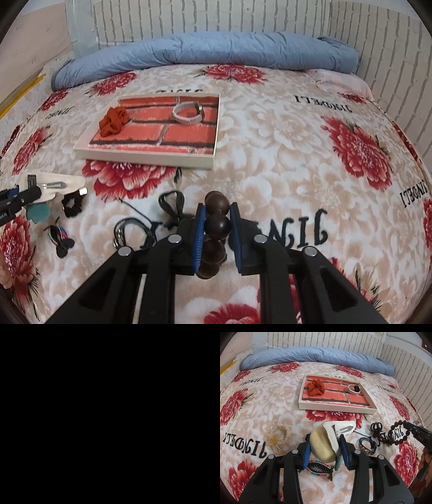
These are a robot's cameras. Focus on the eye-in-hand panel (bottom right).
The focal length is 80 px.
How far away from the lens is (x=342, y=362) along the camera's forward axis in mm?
689

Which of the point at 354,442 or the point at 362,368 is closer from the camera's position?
the point at 354,442

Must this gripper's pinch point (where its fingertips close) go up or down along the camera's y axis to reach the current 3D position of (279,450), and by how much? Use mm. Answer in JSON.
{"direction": "down", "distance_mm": 56}

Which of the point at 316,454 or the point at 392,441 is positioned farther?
the point at 392,441

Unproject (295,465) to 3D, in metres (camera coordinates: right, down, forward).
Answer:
(-0.027, 0.045, 0.061)

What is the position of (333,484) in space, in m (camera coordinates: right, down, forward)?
(0.017, 0.165, 0.146)

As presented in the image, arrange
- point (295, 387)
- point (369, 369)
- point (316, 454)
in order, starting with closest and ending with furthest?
1. point (316, 454)
2. point (295, 387)
3. point (369, 369)

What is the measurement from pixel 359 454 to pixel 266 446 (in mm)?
230

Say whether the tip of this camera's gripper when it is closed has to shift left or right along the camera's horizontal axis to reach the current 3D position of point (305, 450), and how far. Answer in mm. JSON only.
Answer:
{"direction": "left", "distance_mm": 21}

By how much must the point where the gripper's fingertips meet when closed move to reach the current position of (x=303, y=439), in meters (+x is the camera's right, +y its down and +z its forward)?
(-0.063, 0.029, 0.086)

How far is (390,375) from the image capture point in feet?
2.460

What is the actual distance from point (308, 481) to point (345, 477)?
0.302 feet

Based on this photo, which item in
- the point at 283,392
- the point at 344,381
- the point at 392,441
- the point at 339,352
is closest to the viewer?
the point at 392,441

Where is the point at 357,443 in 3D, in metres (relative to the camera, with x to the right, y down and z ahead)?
(0.100, 0.087, 0.233)

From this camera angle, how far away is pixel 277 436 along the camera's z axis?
0.581ft

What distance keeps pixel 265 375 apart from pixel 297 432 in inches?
20.77

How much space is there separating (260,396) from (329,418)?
1.076ft

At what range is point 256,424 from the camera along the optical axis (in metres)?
0.201

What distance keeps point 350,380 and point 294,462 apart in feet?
1.626

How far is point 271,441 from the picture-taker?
0.556 ft

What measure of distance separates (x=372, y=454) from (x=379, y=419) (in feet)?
0.610

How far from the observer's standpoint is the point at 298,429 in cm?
23.2

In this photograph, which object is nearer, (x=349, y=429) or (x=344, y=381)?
(x=349, y=429)

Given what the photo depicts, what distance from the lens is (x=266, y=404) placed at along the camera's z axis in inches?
10.16

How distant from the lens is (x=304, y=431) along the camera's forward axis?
0.231 m

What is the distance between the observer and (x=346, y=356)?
683mm

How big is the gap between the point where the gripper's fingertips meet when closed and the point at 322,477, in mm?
116
